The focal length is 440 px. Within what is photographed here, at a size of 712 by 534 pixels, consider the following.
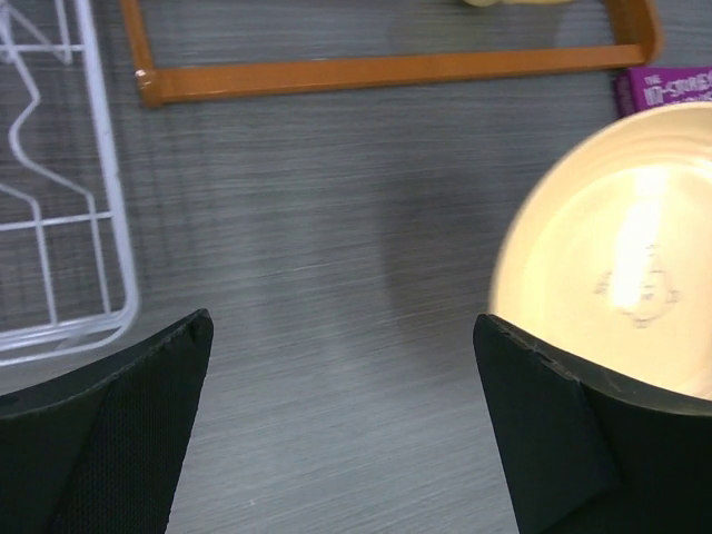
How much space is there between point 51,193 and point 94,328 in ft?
0.301

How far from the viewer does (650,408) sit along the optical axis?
0.214 ft

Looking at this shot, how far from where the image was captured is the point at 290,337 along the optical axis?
31.9cm

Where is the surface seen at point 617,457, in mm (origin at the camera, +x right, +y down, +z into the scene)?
(43, 31, 72)

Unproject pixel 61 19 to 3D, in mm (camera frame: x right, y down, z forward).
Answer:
(-198, -167, 289)

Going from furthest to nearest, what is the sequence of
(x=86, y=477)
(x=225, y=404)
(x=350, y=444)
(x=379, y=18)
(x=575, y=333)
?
1. (x=379, y=18)
2. (x=350, y=444)
3. (x=225, y=404)
4. (x=575, y=333)
5. (x=86, y=477)

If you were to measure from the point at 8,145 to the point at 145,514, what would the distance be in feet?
0.918

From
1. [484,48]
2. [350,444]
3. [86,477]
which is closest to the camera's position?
[86,477]

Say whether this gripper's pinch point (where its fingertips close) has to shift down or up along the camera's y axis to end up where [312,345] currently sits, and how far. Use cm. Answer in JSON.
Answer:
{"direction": "down", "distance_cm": 3.8}

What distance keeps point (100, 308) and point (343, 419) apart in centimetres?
18.3

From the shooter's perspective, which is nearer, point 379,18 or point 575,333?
point 575,333

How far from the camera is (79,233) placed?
0.281 metres

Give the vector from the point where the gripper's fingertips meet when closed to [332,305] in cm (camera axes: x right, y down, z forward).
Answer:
(-1.6, 0.9, 18.2)

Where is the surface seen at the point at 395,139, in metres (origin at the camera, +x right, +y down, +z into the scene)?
(0.032, -0.108, 0.364)

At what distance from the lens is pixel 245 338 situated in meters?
0.308

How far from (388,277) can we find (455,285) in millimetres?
61

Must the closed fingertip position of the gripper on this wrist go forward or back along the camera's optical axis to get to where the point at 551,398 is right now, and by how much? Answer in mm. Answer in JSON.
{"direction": "back", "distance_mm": 55}

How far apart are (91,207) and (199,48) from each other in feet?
0.454

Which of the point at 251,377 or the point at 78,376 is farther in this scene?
the point at 251,377

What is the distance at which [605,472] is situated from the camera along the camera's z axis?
0.246ft

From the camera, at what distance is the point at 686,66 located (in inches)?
19.61

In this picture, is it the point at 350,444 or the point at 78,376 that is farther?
the point at 350,444

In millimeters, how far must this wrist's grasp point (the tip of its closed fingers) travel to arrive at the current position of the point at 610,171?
179

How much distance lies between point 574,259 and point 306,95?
0.760 feet

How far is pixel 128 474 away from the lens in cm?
9.1

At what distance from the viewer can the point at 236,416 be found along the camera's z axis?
0.300 m

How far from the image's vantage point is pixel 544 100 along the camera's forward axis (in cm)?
42.2
